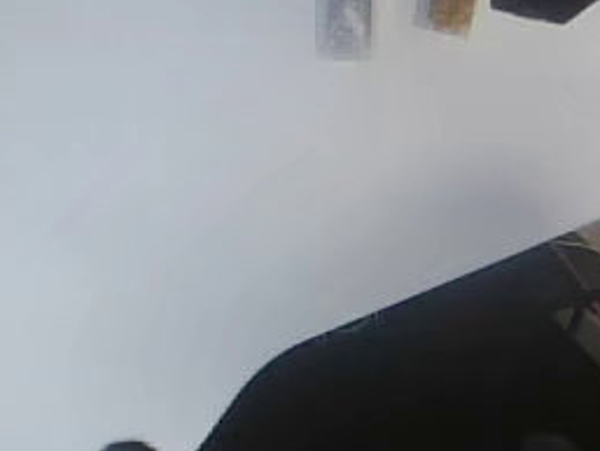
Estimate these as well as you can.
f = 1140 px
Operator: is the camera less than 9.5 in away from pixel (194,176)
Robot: no
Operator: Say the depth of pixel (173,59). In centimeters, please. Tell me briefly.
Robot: Looking through the camera, pixel (173,59) is about 35 cm away.
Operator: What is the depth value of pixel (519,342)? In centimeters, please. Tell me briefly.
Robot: The camera sees pixel (519,342) at a depth of 74 cm.
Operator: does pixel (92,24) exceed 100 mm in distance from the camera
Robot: yes
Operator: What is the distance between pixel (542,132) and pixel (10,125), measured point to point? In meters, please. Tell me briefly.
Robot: Going straight from pixel (542,132) to pixel (10,125) covers 0.17 m.
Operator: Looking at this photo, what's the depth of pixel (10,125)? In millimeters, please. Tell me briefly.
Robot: From the lens, pixel (10,125) is about 342 mm away.
